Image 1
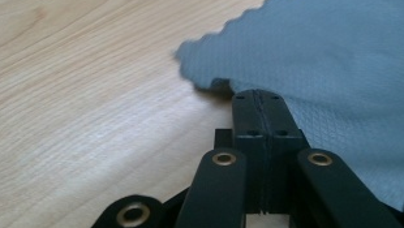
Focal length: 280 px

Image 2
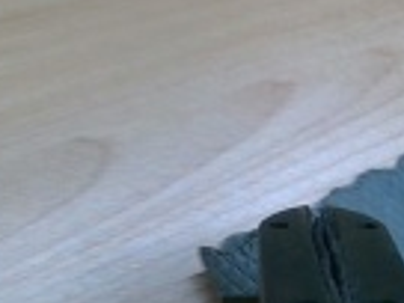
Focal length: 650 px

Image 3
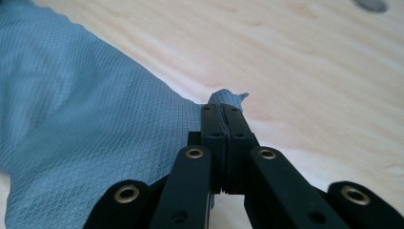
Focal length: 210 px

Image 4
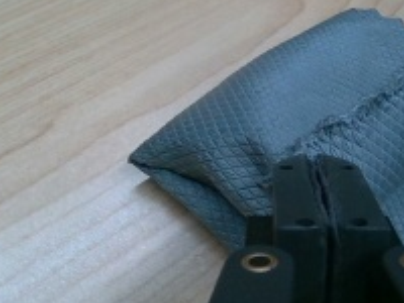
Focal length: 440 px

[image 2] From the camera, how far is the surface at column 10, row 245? 0.141 m
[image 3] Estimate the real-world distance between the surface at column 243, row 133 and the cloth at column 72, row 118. 0.132 m
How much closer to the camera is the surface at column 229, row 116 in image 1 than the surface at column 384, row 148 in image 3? 0.036 m
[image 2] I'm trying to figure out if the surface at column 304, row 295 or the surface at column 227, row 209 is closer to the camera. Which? the surface at column 304, row 295
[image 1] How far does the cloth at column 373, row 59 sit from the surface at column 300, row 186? 0.099 m
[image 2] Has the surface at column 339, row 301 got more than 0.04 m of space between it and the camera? yep
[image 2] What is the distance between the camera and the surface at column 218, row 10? 0.182 m
